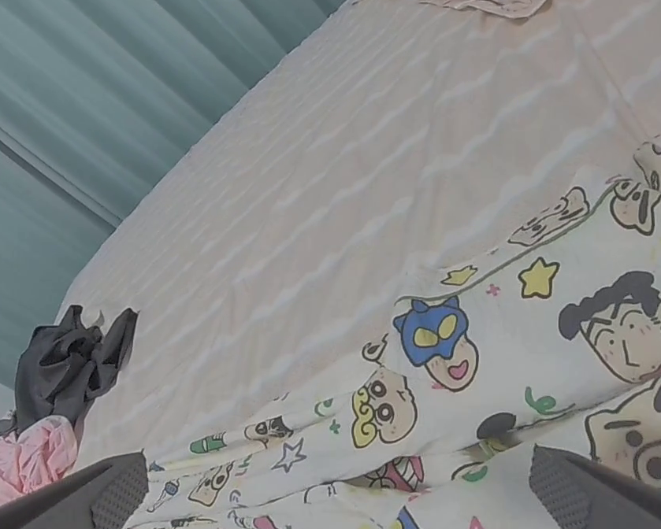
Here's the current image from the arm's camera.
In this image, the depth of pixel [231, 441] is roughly 29.4 centimeters.
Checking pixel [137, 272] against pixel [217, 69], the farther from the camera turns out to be pixel [217, 69].
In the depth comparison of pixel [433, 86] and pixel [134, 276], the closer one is pixel [433, 86].
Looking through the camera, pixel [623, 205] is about 17.4 centimeters away.
